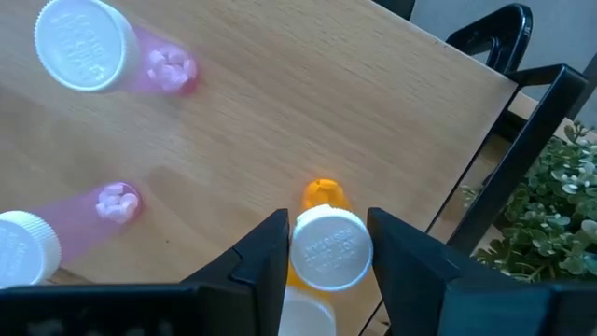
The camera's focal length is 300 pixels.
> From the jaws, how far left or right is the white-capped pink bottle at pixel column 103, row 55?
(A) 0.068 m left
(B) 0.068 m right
(A) 0.068 m left
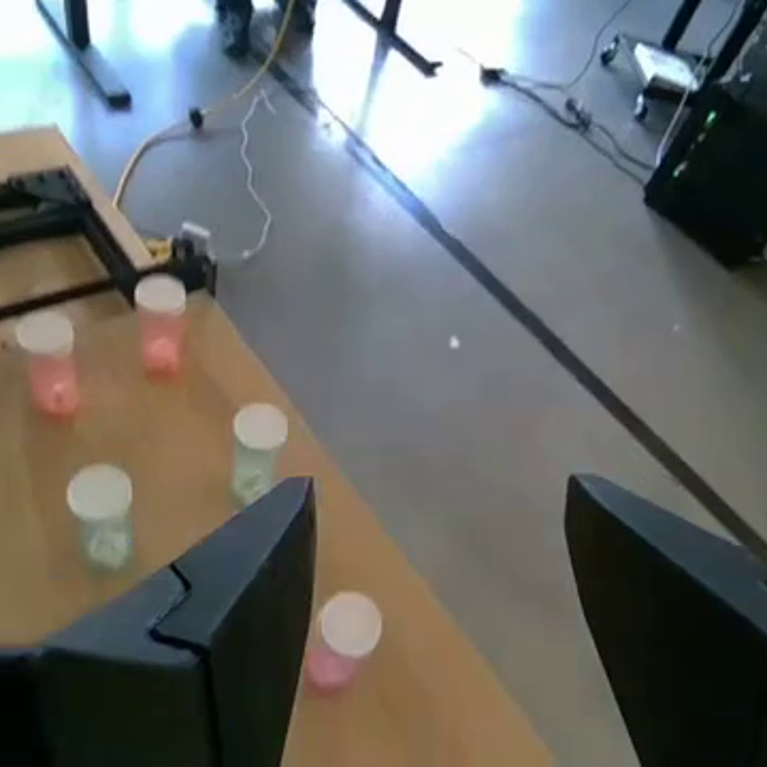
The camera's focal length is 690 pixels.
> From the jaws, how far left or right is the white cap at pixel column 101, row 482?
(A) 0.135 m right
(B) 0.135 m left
(B) 0.135 m left
